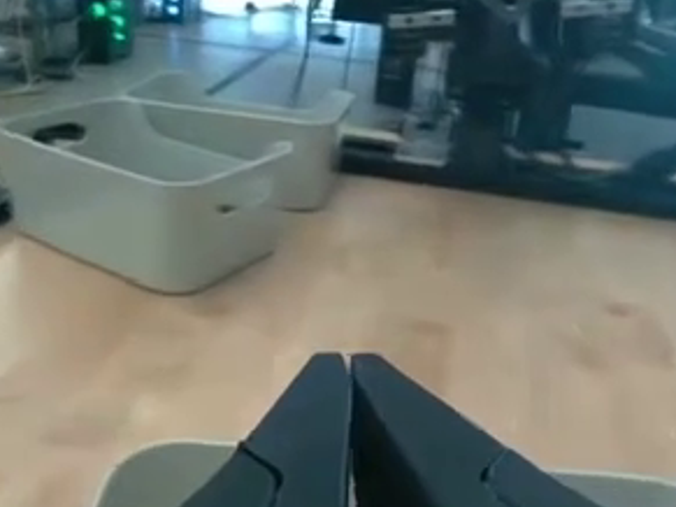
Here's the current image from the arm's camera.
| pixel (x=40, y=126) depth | 2 ft. |
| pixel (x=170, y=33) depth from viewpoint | 19 ft. |
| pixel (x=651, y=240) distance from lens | 2 ft. |
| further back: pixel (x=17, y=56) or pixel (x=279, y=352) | Pixel (x=17, y=56). |
